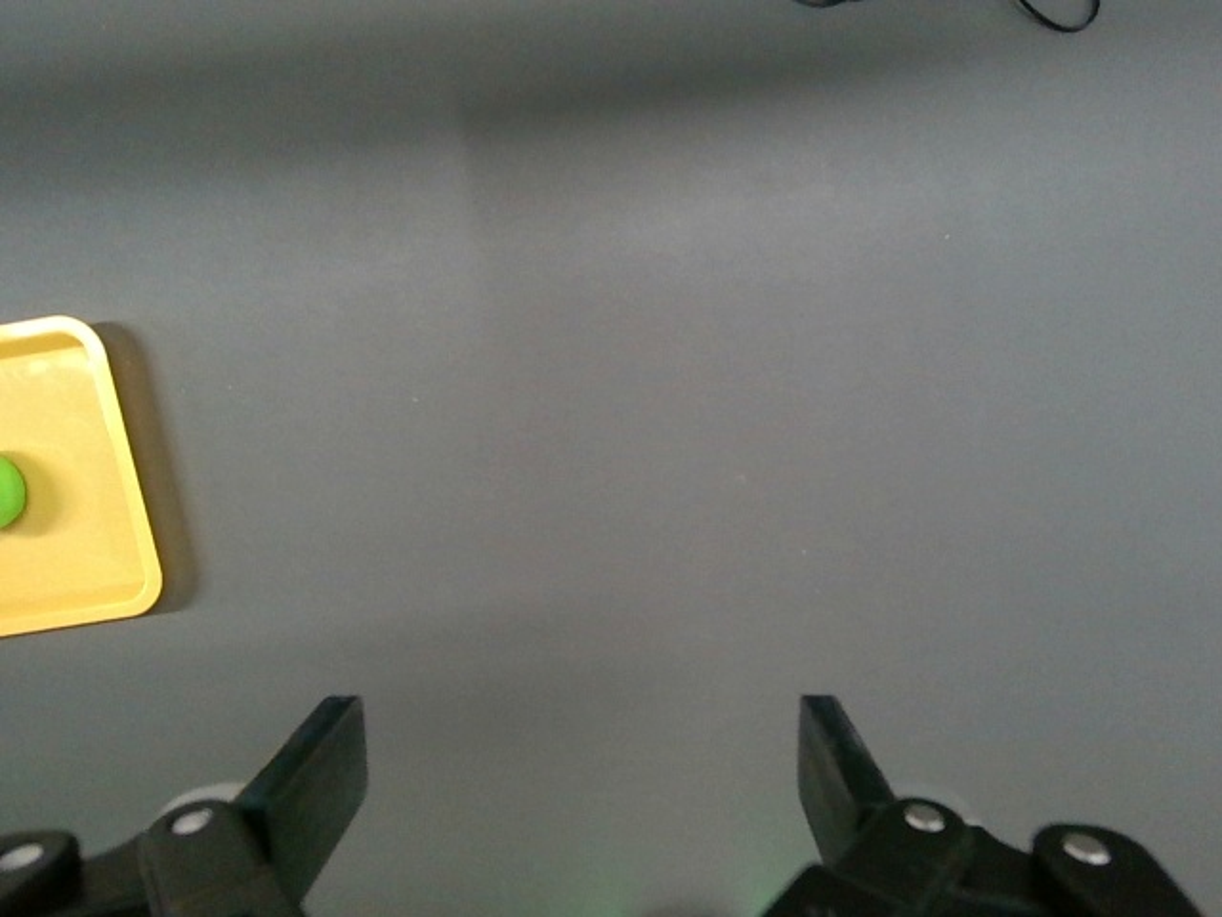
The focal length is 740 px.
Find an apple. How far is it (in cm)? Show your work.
Pixel: (10, 493)
Endpoints: (13, 465), (13, 522)
Span in pixels = 522 − 465 = 57 px
True span ≈ 5.1 cm
Depth = focal length × true span / span in pixels = 740 × 5.1 / 57 = 66.2 cm
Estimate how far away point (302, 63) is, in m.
0.61
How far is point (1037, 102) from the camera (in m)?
0.60
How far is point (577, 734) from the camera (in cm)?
69.1
